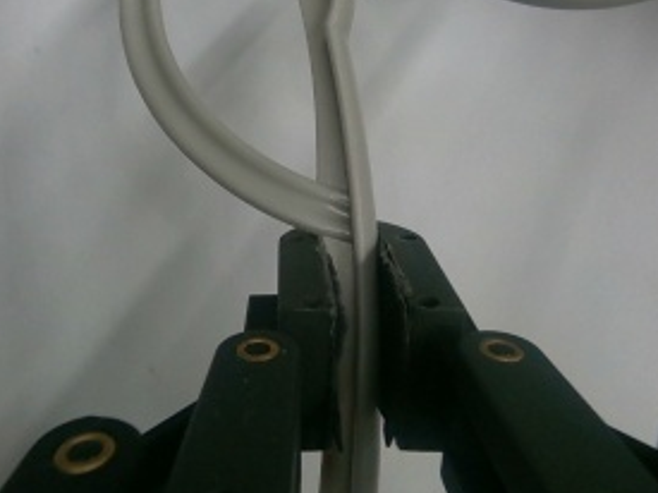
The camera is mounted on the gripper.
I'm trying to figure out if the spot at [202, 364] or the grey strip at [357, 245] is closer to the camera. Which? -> the grey strip at [357, 245]
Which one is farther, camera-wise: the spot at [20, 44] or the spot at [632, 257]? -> the spot at [632, 257]
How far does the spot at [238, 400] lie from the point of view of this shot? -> about 6.0 centimeters
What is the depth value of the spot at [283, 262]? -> about 9.2 centimeters
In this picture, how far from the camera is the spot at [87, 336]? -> about 13.7 centimeters
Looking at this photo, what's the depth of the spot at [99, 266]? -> about 14.4 centimeters
